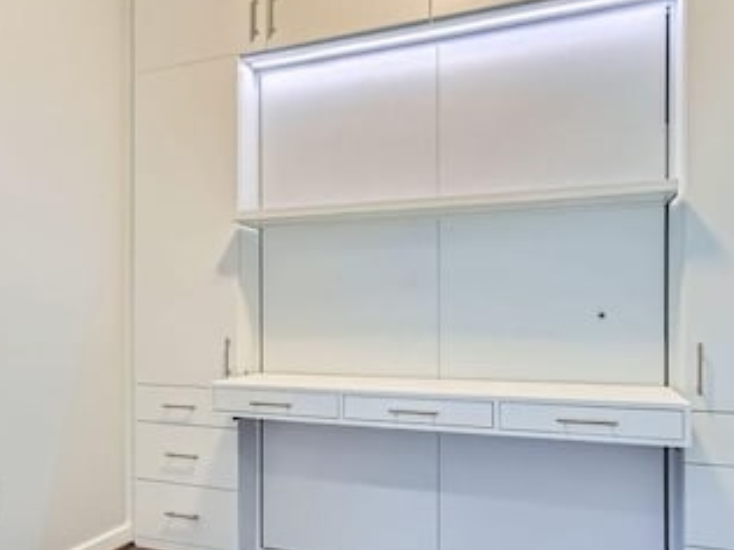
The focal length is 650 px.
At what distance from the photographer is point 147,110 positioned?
2819mm

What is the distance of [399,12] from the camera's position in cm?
251

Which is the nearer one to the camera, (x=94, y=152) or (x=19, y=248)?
(x=19, y=248)

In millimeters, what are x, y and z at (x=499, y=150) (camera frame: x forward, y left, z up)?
(2564, -469, 453)

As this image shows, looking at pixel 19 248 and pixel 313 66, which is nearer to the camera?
pixel 19 248

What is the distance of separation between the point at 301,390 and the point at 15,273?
113 centimetres

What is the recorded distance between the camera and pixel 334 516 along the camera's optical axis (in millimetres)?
2668

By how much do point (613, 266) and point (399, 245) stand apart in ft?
2.50

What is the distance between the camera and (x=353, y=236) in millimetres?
2717

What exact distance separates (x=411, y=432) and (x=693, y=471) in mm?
935

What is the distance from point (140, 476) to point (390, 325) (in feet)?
4.21

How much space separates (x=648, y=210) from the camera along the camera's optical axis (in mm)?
2418

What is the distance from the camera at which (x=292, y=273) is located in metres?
2.78

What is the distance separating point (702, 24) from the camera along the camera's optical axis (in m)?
2.25

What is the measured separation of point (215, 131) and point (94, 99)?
0.53 metres

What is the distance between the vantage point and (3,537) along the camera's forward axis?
2.09 m

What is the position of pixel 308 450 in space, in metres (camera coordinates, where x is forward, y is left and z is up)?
(2.71, 0.26, -0.75)

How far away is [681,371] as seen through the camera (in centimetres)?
227

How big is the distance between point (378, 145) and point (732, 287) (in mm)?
1305

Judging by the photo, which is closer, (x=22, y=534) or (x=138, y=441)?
(x=22, y=534)

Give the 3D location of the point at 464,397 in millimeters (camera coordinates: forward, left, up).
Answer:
(2199, -306, -408)
